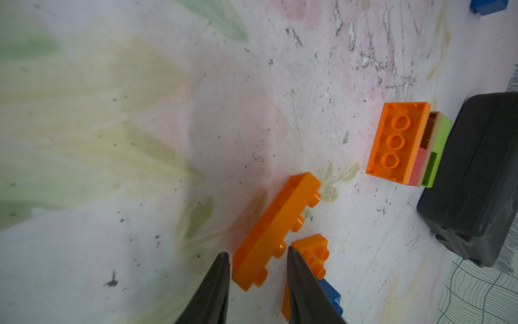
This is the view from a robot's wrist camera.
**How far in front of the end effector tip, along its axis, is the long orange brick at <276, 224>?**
0.008 m.

